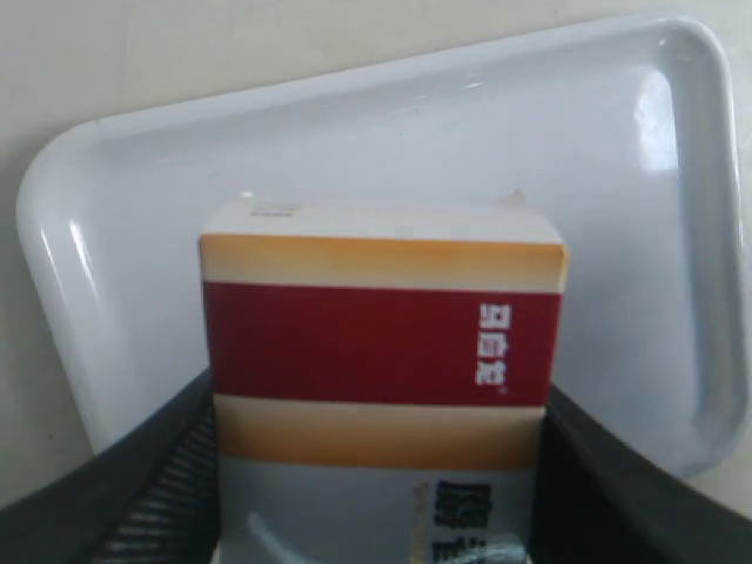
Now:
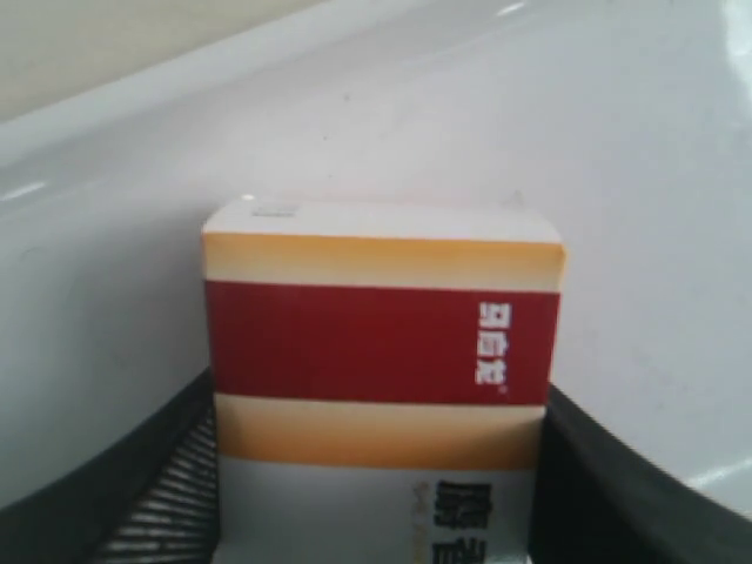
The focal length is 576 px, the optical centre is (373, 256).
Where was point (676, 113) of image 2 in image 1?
[600, 151]
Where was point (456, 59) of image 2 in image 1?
[480, 100]
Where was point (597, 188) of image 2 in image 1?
[552, 189]
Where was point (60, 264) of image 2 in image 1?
[234, 186]
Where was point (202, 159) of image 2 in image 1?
[328, 135]
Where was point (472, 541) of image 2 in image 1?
moved
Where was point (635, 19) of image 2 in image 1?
[581, 93]
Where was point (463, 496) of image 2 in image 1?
moved
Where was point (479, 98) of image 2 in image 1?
[490, 124]
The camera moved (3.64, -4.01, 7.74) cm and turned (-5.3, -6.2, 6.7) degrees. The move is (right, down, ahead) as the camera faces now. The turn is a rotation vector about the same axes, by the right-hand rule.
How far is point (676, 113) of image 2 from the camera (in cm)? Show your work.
Same point in image 1: (600, 151)
Lens distortion: small
Corrected for the turn = (600, 151) rotated by (5.3, 6.2, -6.7) degrees = (664, 56)
Shift in y = 56 - 113 = -57 px
Pixels from centre = 56 - 256 = -200 px
Depth = (focal length * move down - pixels from centre * move ahead) / shift = (576 * (-4.01) - (-200) * 7.74) / (-57) = (-2309.76 - (-1548)) / (-57) = -761.76 / (-57) = 13.4 cm
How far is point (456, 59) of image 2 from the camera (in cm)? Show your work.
Same point in image 1: (480, 100)
Lens distortion: small
Corrected for the turn = (480, 100) rotated by (5.3, 6.2, -6.7) degrees = (527, 20)
Shift in x = 527 - 456 = 71 px
Pixels from centre = 527 - 373 = 154 px
Depth = (focal length * move right - pixels from centre * move ahead) / shift = (576 * 3.64 - 154 * 7.74) / 71 = (2096.64 - 1191.96) / 71 = 904.68 / 71 = 12.7 cm
